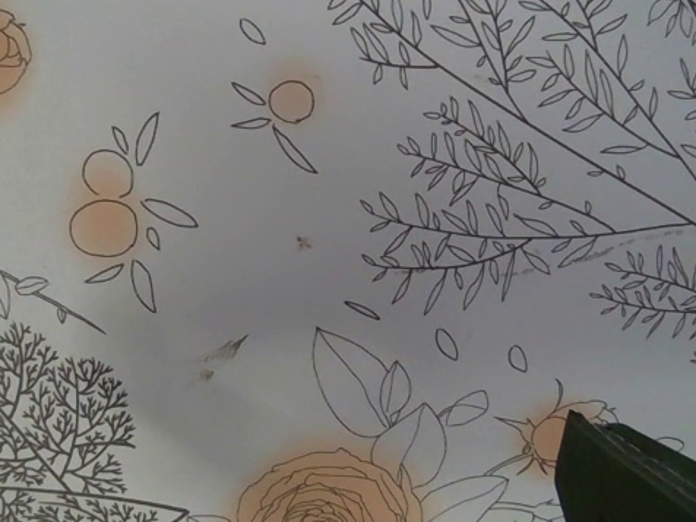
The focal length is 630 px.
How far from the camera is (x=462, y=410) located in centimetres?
13.3

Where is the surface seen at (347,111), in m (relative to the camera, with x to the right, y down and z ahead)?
(-0.001, -0.028, 0.119)

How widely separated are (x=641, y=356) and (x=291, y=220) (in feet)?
0.259

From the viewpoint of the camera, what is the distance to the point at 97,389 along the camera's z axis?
118 mm

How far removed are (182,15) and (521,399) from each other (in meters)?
0.102

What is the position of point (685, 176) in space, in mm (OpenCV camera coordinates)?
(67, -17, 135)

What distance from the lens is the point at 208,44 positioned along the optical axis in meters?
0.112

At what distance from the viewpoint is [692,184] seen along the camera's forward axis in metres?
0.135

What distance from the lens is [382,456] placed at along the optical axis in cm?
13.2

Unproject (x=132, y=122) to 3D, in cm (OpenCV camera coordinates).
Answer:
(-4.0, -2.6, 11.1)

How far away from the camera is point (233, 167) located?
0.116m

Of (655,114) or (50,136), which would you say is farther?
(655,114)

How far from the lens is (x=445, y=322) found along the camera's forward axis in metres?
0.130

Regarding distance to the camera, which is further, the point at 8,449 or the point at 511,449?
the point at 511,449

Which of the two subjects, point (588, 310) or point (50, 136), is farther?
point (588, 310)

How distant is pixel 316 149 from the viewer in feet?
0.390

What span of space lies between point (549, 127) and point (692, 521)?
0.076m

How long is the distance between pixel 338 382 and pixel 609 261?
0.060 m

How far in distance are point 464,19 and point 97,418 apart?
10.5 centimetres

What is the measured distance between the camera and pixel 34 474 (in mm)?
118

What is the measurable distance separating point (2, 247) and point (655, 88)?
130 millimetres
